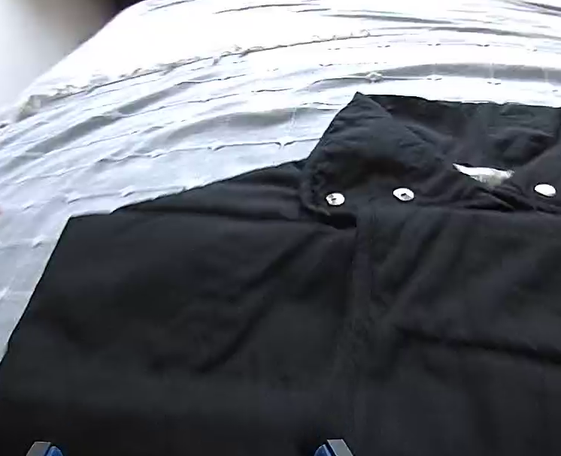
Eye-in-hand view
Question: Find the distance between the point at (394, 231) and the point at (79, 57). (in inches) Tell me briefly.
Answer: roughly 39.3 in

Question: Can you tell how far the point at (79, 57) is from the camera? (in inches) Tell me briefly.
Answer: 39.2 in or so.

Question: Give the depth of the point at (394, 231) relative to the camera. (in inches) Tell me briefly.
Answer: The point at (394, 231) sits about 10.3 in away.

